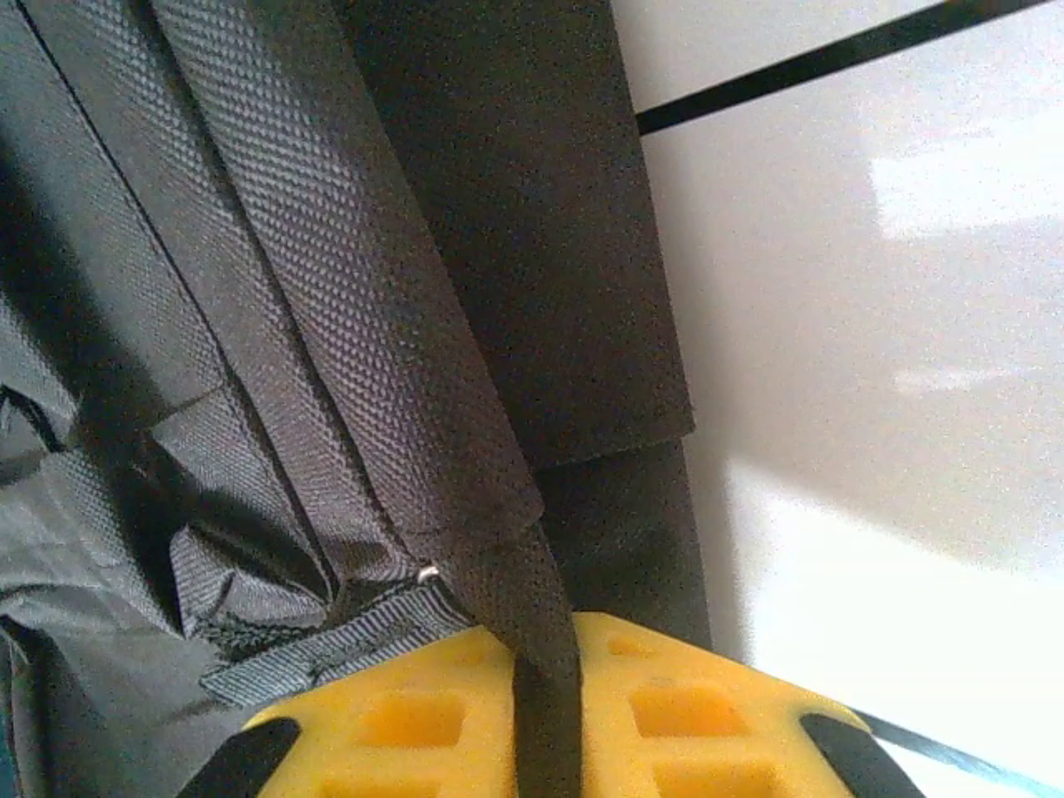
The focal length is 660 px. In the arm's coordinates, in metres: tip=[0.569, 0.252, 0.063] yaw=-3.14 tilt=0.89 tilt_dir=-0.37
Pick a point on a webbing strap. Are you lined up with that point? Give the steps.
Webbing strap: at (532, 617)
Spot straight below the gripper: (673, 586)
Error right in the image ~ 0.011 m (as if seen from straight overhead; perspective puts the point's pixel left of the landing spot)
Error up in the image ~ 0.012 m (as if seen from straight overhead; perspective puts the point's pixel below the landing spot)
Image right, in the arm's axes = (cos(yaw), sin(yaw)) = (cos(-3.14), sin(-3.14)) = (-1.000, -0.002)
Image up, in the arm's axes = (-sin(yaw), cos(yaw)) = (0.002, -1.000)
Move = error right * image right + error up * image up = 0.011 * (-1.000, -0.002) + 0.012 * (0.002, -1.000) = (-0.011, -0.012) m
Target = tip + move = (0.569, 0.252) + (-0.011, -0.012) = (0.558, 0.240) m
Distance to move = sqrt((-0.011)**2 + (-0.012)**2) = 0.016 m
Lined up (within 0.02 m)? 0.016 < 0.02, so yes
